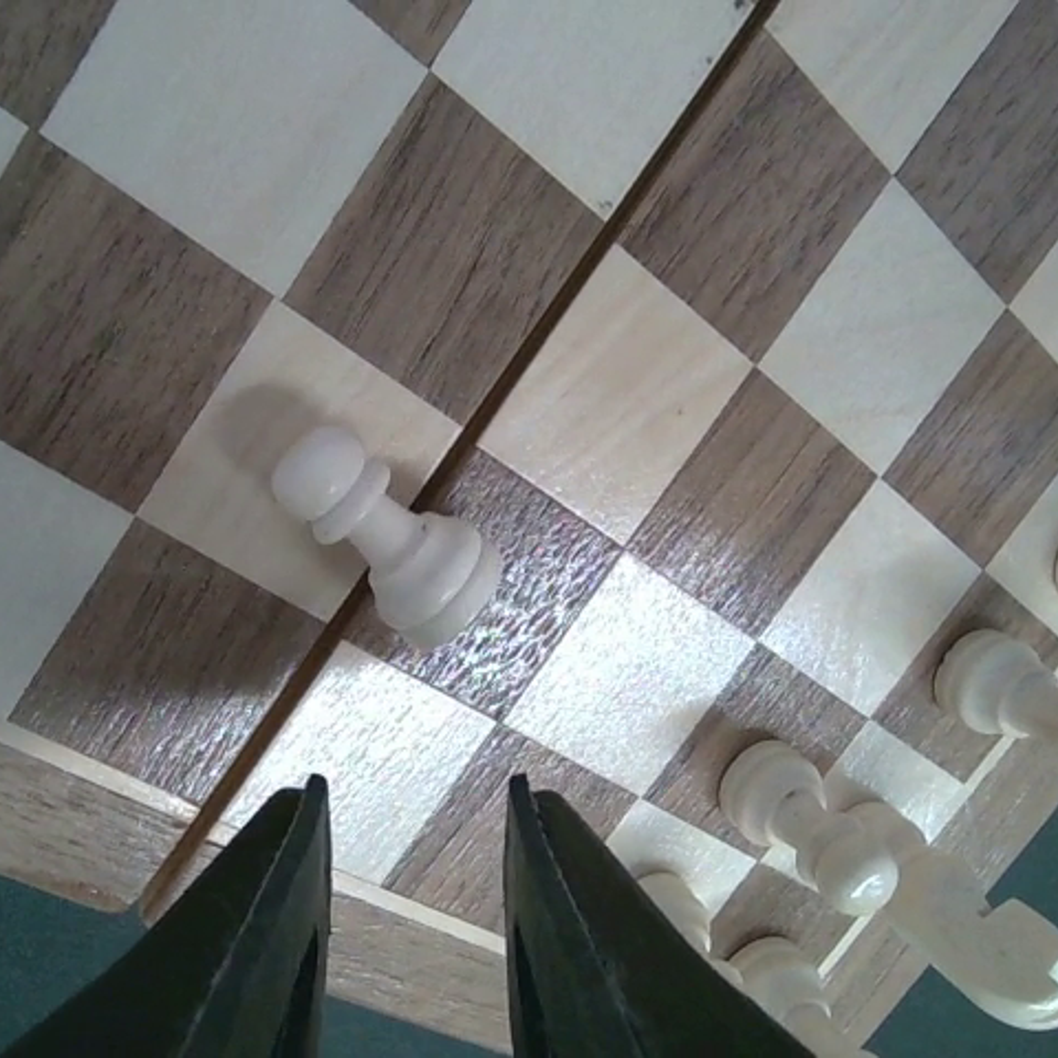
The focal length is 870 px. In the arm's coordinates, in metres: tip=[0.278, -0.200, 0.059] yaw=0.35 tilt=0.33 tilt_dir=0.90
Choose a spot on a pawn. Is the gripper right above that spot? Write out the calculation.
Pawn: at (435, 571)
Spot straight below the gripper: (372, 725)
Offset right in the picture ≈ 0.007 m
Offset up in the picture ≈ 0.024 m
Picture right, in the arm's axes = (cos(yaw), sin(yaw)) = (cos(0.35), sin(0.35)) = (0.939, 0.343)
Picture up, in the arm's axes = (-sin(yaw), cos(yaw)) = (-0.343, 0.939)
Move = offset right · picture right + offset up · picture up = 0.007 · (0.939, 0.343) + 0.024 · (-0.343, 0.939) = (-0.002, 0.025) m
New position = tip + move = (0.278, -0.200) + (-0.002, 0.025) = (0.276, -0.175) m
Distance to move = √((-0.002)² + 0.025²) = 0.025 m
Lined up (within 0.02 m)? 0.025 ≥ 0.02, so no
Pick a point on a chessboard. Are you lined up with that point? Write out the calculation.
Chessboard: at (688, 296)
Spot straight below the gripper: (372, 725)
Offset right in the picture ≈ 0.042 m
Offset up in the picture ≈ 0.057 m
Picture right, in the arm's axes = (cos(yaw), sin(yaw)) = (cos(0.35), sin(0.35)) = (0.939, 0.343)
Picture up, in the arm's axes = (-sin(yaw), cos(yaw)) = (-0.343, 0.939)
Move = offset right · picture right + offset up · picture up = 0.042 · (0.939, 0.343) + 0.057 · (-0.343, 0.939) = (0.020, 0.068) m
New position = tip + move = (0.278, -0.200) + (0.020, 0.068) = (0.298, -0.132) m
Distance to move = √(0.020² + 0.068²) = 0.071 m
Lined up (within 0.02 m)? 0.071 ≥ 0.02, so no
